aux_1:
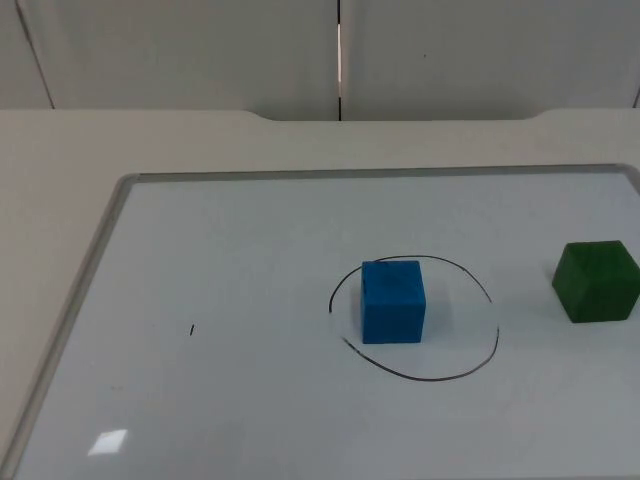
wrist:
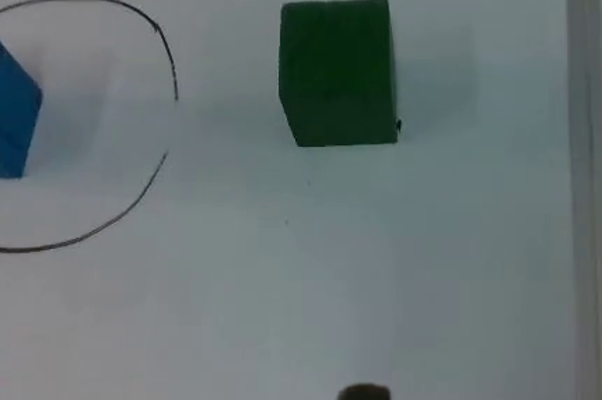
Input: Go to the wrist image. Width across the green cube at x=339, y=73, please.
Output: Roughly 5 cm.
